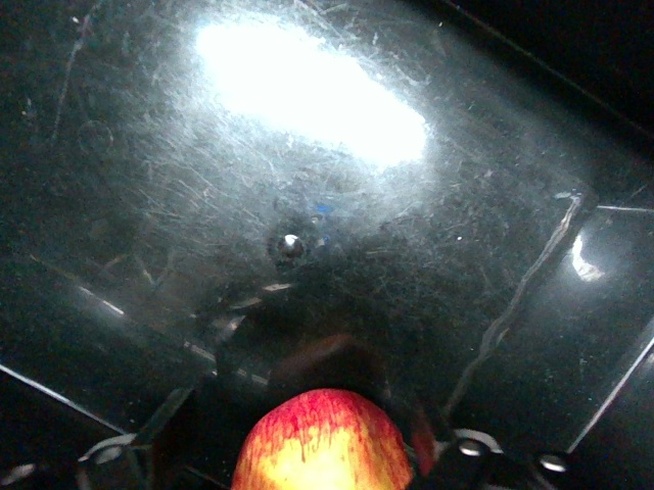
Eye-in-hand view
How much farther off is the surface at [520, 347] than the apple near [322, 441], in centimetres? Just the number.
3.6

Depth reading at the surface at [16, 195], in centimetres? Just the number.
16.2

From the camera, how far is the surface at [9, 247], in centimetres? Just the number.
16.6

